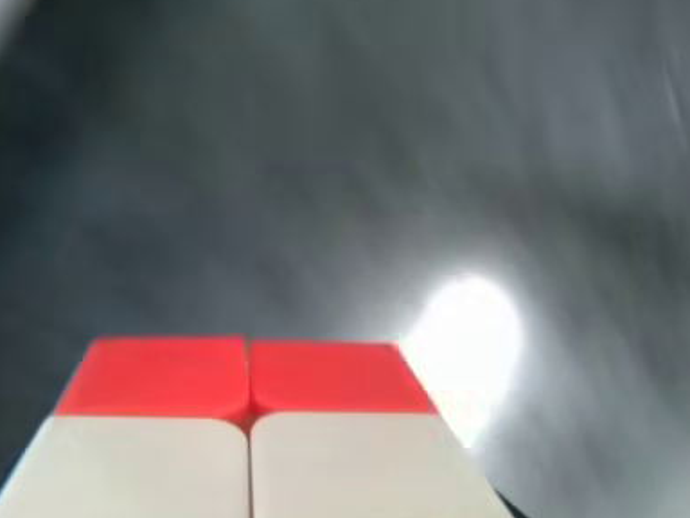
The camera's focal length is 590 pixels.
(1) What distance separates the surface at (13, 259) from the camera? Report lengths in centimeters.
Solution: roughly 24.3 cm
(2) how far away is the surface at (193, 58) from the camera in this shot
Report lengths in centimeters.
Solution: roughly 25.9 cm
(3) What's the range from the camera to the surface at (347, 155)? Report lengths in centimeters.
Solution: roughly 26.9 cm
(4) Tell me the distance from the viewpoint to the surface at (482, 373). Report lengths in centimeters.
Solution: roughly 27.6 cm
